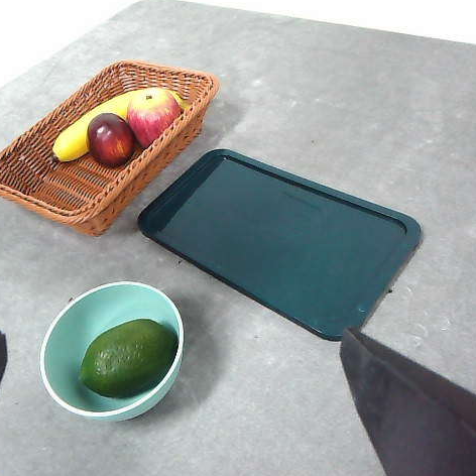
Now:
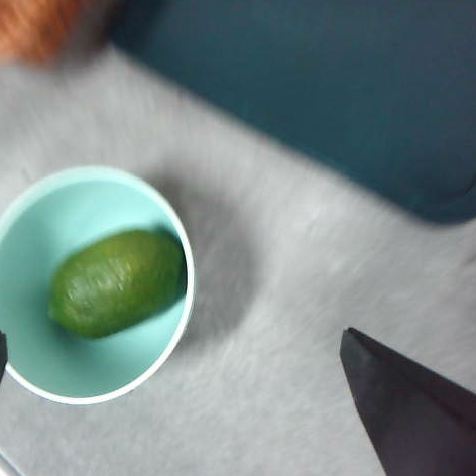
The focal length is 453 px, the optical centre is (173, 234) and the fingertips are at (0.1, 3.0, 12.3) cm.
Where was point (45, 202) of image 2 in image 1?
[91, 299]
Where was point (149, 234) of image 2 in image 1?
[156, 322]
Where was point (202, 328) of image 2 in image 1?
[181, 400]
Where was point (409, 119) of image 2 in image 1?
[314, 279]
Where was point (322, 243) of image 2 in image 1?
[263, 347]
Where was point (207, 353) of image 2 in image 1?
[183, 417]
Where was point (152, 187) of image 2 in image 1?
[161, 292]
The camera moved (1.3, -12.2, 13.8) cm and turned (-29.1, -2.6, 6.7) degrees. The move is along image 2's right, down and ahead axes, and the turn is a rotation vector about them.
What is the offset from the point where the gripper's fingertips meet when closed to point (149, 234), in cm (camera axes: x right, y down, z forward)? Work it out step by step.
Match in image 1: (156, 322)
Lens distortion: small
Corrected for the turn = (156, 322) rotated by (29.1, 2.6, -6.7) degrees = (173, 87)
Shift in y = 87 - 234 = -147 px
Pixels from centre = 87 - 234 = -147 px
Depth = (focal length × move down - pixels from centre × move ahead) / shift = (453 × (-12.2) - (-147) × 13.8) / (-147) = (-5526.6 - (-2028.6)) / (-147) = -3498 / (-147) = 23.8 cm
Right of the camera = (x - centre x) × depth / focal length = (149 - 173) × 23.8 / 453 = -1.3 cm
Down from the camera = (y - centre y) × depth / focal length = (234 - 234) × 23.8 / 453 = 0.0 cm
From the fingertips = (right, down, depth) - fingertips = (-1.3, 0.0, 23.8) - (0.1, 3.0, 12.3) = (-1.4, -3.0, 11.5) cm
Would closing now pinch that exact spot? no
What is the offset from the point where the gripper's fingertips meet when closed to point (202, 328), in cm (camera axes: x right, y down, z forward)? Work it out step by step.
Match in image 1: (181, 400)
Lens distortion: small
Corrected for the turn = (181, 400) rotated by (29.1, 2.6, -6.7) degrees = (206, 160)
Shift in y = 160 - 328 = -168 px
Pixels from centre = 160 - 234 = -74 px
Depth = (focal length × move down - pixels from centre × move ahead) / shift = (453 × (-12.2) - (-74) × 13.8) / (-168) = (-5526.6 - (-1021.2)) / (-168) = -4505.4 / (-168) = 26.8 cm
Right of the camera = (x - centre x) × depth / focal length = (202 - 173) × 26.8 / 453 = 1.7 cm
Down from the camera = (y - centre y) × depth / focal length = (328 - 234) × 26.8 / 453 = 5.6 cm
From the fingertips = (right, down, depth) - fingertips = (1.7, 5.6, 26.8) - (0.1, 3.0, 12.3) = (1.6, 2.6, 14.5) cm
Would closing now pinch that exact spot? no
